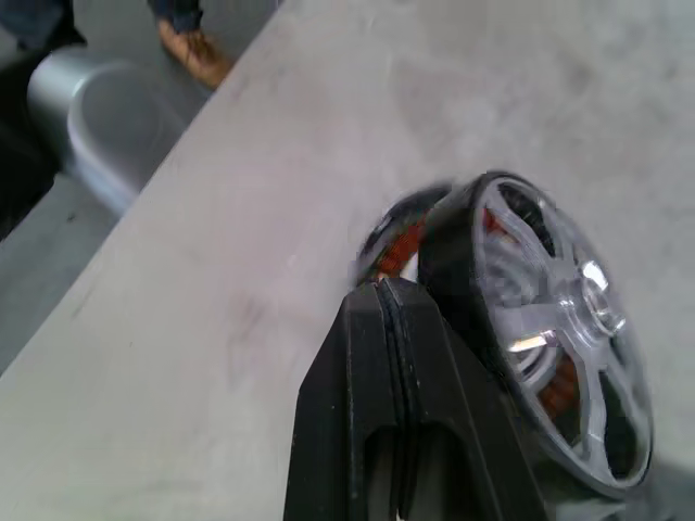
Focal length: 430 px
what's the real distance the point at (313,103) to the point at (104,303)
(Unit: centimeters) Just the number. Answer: 11.7
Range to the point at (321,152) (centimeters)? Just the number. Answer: 18.1
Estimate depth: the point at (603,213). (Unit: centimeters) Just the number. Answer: 18.4
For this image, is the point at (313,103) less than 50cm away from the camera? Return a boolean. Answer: True
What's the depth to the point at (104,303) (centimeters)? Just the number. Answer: 14.9
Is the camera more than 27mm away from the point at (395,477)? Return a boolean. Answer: True
